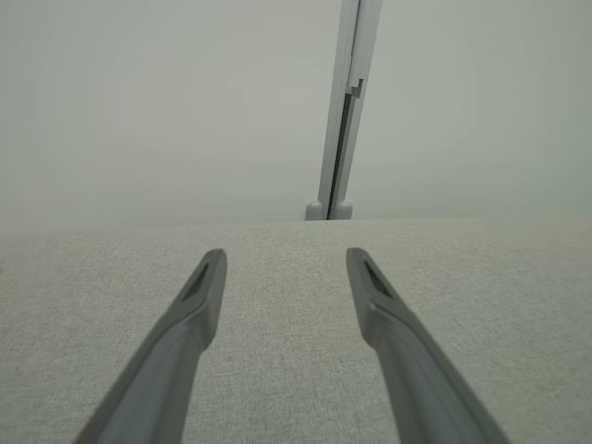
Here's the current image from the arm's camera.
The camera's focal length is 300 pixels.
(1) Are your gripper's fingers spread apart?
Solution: Yes, they are apart.
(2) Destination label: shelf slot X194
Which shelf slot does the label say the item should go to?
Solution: Slot X194
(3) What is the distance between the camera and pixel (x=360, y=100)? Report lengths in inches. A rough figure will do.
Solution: 25 inches.
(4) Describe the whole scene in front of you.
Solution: My two dark gripper fingers reach in from the bottom of the view, over a pale grey surface with a fabric-like texture. Beyond it is a plain, pale background with a slightly tilted grey metal post standing near the middle.
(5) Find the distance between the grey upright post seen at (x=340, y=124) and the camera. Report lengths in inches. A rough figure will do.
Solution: 26 inches.
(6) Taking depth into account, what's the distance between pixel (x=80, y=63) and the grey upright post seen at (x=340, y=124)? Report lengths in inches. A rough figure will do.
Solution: 19 inches.
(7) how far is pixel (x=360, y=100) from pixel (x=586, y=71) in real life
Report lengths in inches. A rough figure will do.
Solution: 21 inches.
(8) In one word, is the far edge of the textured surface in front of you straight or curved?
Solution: Straight
